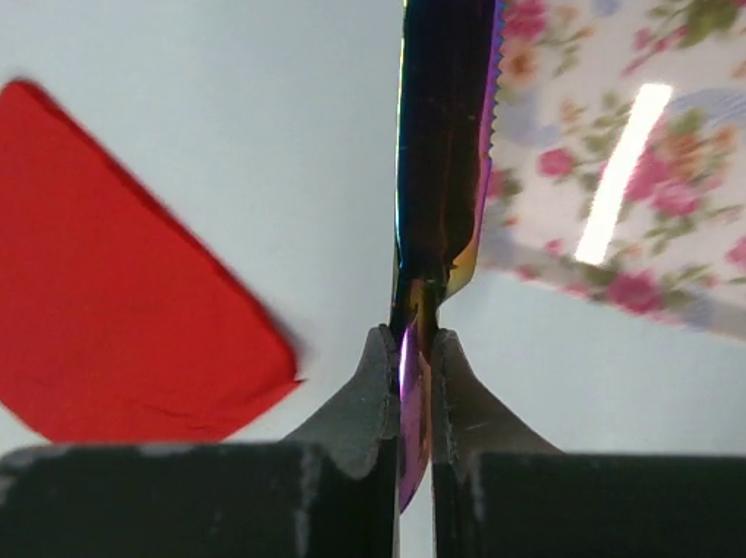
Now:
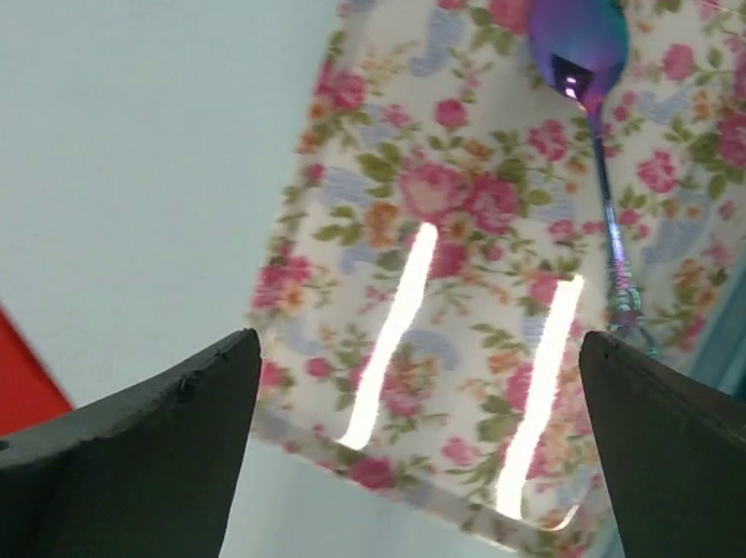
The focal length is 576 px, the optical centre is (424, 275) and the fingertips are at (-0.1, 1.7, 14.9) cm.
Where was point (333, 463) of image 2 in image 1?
[584, 286]
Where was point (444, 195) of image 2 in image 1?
out of view
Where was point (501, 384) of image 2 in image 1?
out of view
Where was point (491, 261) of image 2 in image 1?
out of view
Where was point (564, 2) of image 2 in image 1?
out of view
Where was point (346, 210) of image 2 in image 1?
out of view
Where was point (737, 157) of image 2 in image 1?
out of view
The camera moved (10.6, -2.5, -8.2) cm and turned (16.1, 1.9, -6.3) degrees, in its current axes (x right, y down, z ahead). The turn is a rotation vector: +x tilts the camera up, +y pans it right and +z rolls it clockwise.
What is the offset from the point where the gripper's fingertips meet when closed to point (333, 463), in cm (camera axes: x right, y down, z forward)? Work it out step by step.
Same point in image 1: (584, 286)
Lens distortion: small
With the camera's turn undone = (584, 286) rotated by (-16.1, -1.9, 6.3) degrees = (560, 470)
Parallax in x = 560 - 333 = 227 px
Pixels from centre = 560 - 424 = 136 px
Depth = (focal length × move right - pixels from centre × move ahead) / parallax = (576 × 10.6 - 136 × (-8.2)) / 227 = (6105.6 - (-1115.2)) / 227 = 7220.8 / 227 = 31.8 cm
Right of the camera = (x - centre x) × depth / focal length = (333 - 424) × 31.8 / 576 = -5.0 cm
Down from the camera = (y - centre y) × depth / focal length = (463 - 275) × 31.8 / 576 = 10.4 cm
From the fingertips = (right, down, depth) - fingertips = (-5.0, 10.4, 31.8) - (-0.1, 1.7, 14.9) = (-4.9, 8.7, 16.9) cm
Would the fingertips close on that exact spot? no
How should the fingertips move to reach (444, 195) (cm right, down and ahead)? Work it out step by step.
Same point in image 1: out of view, so can't triangulate
Estimated depth ≈ 28.8 cm
Right of the camera = (x - centre x) × depth / focal length = (444 - 424) × 28.8 / 576 = 1.0 cm
Down from the camera = (y - centre y) × depth / focal length = (195 - 275) × 28.8 / 576 = -4.0 cm
From the fingertips = (right, down, depth) - fingertips = (1.0, -4.0, 28.8) - (-0.1, 1.7, 14.9) = (1.1, -5.7, 13.9) cm
Would the fingertips close on that exact spot? no
